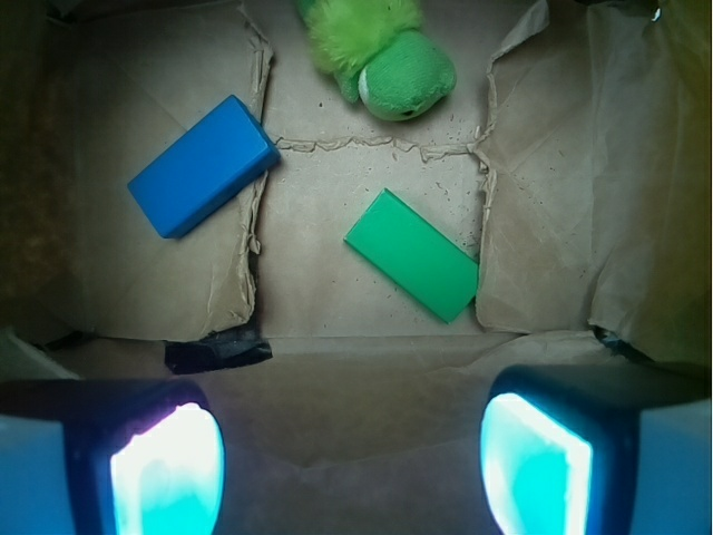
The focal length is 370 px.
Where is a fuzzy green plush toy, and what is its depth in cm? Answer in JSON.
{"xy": [370, 44], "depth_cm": 14.1}
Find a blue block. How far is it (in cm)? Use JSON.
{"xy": [226, 151], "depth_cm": 15.9}
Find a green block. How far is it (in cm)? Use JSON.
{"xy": [392, 236], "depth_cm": 16.8}
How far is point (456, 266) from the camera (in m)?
0.168
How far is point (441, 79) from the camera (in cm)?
14.8
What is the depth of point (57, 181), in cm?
17.6
